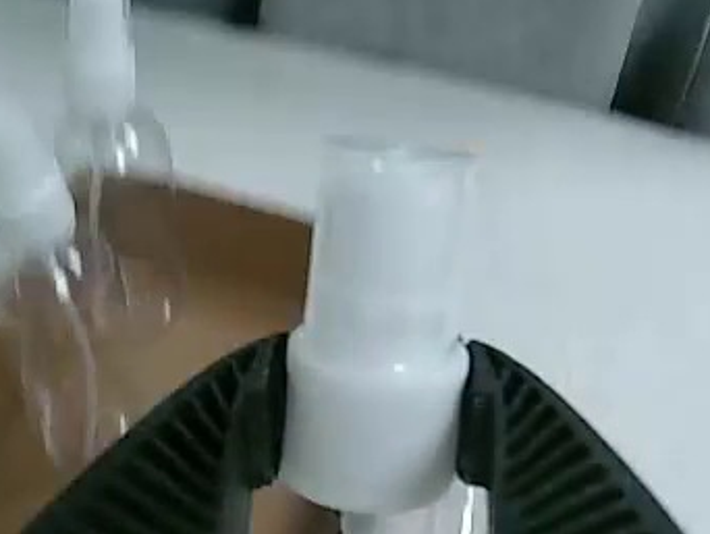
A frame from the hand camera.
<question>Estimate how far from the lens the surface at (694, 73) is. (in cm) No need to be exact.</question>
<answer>55</answer>
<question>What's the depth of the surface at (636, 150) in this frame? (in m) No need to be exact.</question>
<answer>0.50</answer>
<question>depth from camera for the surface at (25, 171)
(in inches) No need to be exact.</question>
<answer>11</answer>
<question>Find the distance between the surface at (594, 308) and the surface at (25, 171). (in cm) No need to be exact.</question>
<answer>26</answer>
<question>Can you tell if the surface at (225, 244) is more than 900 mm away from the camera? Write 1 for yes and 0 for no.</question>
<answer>0</answer>
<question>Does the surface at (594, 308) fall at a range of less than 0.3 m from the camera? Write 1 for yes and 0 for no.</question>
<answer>0</answer>
